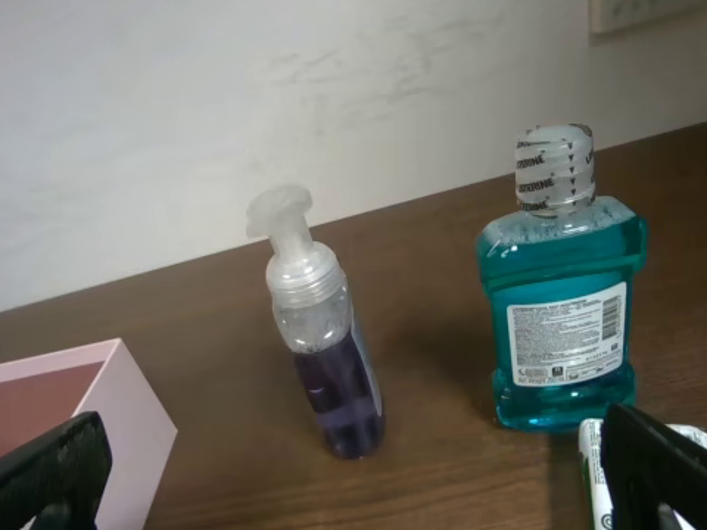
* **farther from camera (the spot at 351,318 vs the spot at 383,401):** The spot at 383,401
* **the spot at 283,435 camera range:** 33cm
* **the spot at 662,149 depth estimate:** 58cm
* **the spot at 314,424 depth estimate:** 33cm
